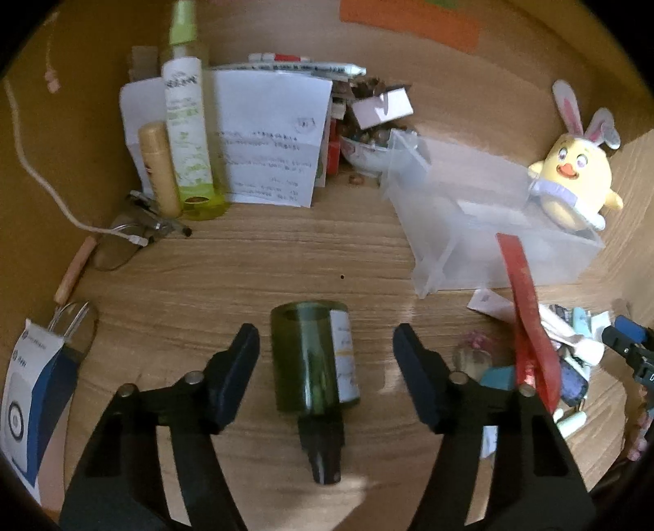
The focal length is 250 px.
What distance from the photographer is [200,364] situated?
0.14 meters

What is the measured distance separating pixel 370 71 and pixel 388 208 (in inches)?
8.11

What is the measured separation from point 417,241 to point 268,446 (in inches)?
7.23

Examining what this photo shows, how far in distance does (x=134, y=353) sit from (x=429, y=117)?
0.45 metres

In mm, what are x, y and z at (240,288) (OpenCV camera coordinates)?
(-64, 18, 180)

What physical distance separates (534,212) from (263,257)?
0.39 metres

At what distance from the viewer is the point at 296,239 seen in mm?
221

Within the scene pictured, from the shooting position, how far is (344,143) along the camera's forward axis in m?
0.28

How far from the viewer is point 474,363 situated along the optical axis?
0.438 feet

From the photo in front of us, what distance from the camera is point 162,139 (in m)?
0.17

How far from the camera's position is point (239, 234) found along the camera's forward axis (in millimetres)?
221

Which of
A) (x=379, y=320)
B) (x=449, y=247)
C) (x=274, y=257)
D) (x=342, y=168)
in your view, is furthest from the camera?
(x=342, y=168)

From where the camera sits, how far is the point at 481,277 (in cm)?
17.9

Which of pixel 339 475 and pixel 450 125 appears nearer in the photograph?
pixel 339 475

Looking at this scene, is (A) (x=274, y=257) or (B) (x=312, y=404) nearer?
(B) (x=312, y=404)

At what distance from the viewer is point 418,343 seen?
0.09 metres

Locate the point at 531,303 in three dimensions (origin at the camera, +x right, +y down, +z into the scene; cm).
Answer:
(13.2, 2.5, 12.1)

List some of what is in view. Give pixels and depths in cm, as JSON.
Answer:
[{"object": "green bottle", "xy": [312, 358], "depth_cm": 10.4}, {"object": "bench", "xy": [261, 261], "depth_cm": 20.0}]
